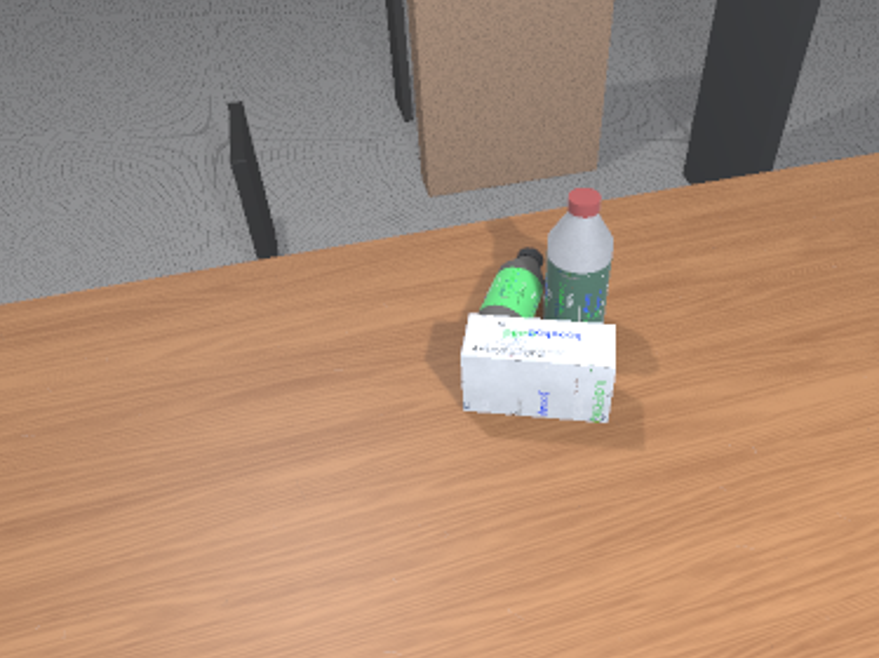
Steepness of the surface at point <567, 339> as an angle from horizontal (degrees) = 0
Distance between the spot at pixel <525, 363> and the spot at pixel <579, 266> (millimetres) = 110
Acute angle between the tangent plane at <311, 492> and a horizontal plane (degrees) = 0
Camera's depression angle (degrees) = 44
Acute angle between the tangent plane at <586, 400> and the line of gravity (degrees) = 0
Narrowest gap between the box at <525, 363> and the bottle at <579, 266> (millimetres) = 44
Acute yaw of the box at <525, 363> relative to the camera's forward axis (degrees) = 77
